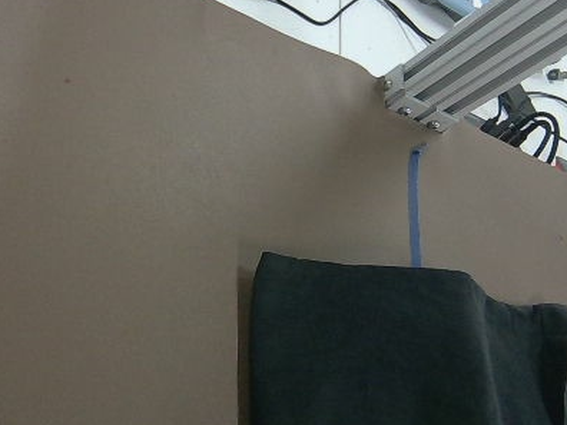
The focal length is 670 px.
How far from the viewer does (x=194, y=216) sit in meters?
0.405

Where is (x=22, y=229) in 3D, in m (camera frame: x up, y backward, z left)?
(-0.009, -0.342, 0.136)

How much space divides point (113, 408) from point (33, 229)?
0.331ft

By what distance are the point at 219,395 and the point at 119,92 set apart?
0.626 feet

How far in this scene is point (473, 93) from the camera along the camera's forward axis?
52.4 cm

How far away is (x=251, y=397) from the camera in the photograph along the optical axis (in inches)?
15.22

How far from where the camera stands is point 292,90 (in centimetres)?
49.4

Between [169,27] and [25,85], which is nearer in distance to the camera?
[25,85]

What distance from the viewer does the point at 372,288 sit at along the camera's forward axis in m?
0.437

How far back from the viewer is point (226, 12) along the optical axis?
48.4cm

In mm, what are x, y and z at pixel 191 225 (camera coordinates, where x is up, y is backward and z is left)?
(-8, -402, 56)

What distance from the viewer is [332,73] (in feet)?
1.725

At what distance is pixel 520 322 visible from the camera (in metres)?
0.544

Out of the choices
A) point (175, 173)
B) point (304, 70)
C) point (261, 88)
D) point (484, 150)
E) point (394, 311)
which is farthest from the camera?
point (484, 150)

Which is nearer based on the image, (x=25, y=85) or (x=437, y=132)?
(x=25, y=85)

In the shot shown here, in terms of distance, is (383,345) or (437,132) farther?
(437,132)

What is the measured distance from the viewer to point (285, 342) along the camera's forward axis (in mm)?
410

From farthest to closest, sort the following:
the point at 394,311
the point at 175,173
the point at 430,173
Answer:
1. the point at 430,173
2. the point at 394,311
3. the point at 175,173

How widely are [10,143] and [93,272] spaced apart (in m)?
0.084

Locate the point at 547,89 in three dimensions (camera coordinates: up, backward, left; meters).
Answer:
(0.171, -0.935, -0.366)

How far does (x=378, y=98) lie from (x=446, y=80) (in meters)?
0.057

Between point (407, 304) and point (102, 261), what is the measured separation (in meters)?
0.197

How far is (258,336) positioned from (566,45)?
0.294m
